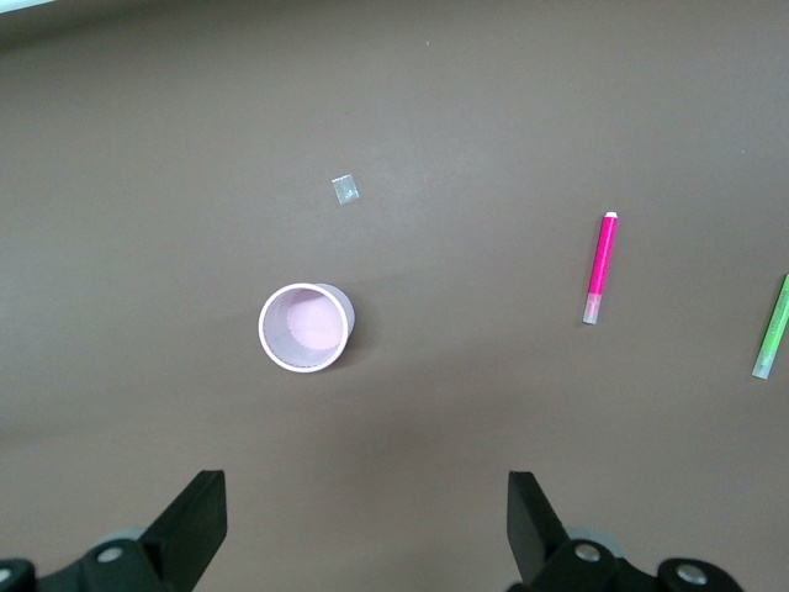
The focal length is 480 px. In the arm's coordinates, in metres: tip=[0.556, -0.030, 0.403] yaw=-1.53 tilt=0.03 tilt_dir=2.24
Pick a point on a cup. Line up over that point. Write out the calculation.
Cup: at (305, 326)
Going straight down, the gripper lands at: (397, 318)
Offset right in the picture ≈ -0.107 m
Offset up in the picture ≈ -0.005 m
Picture right, in the arm's axes = (cos(yaw), sin(yaw)) = (cos(-1.53), sin(-1.53)) = (0.041, -0.999)
Picture up, in the arm's axes = (-sin(yaw), cos(yaw)) = (0.999, 0.041)
Move = offset right × picture right + offset up × picture up = -0.107 × (0.041, -0.999) + (-0.005) × (0.999, 0.041) = (-0.009, 0.107) m
New position = tip + move = (0.556, -0.030) + (-0.009, 0.107) = (0.547, 0.077) m
Length of the move = √((-0.009)² + 0.107²) = 0.107 m
Lined up before the move (within 0.02 m)? 0.107 ≥ 0.02, so no
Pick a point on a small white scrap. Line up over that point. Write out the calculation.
Small white scrap: at (347, 190)
Going straight down, the gripper lands at: (397, 318)
Offset right in the picture ≈ -0.056 m
Offset up in the picture ≈ 0.150 m
Picture right, in the arm's axes = (cos(yaw), sin(yaw)) = (cos(-1.53), sin(-1.53)) = (0.041, -0.999)
Picture up, in the arm's axes = (-sin(yaw), cos(yaw)) = (0.999, 0.041)
Move = offset right × picture right + offset up × picture up = -0.056 × (0.041, -0.999) + 0.150 × (0.999, 0.041) = (0.148, 0.062) m
New position = tip + move = (0.556, -0.030) + (0.148, 0.062) = (0.704, 0.032) m
Length of the move = √(0.148² + 0.062²) = 0.160 m
Lined up before the move (within 0.02 m)? 0.160 ≥ 0.02, so no
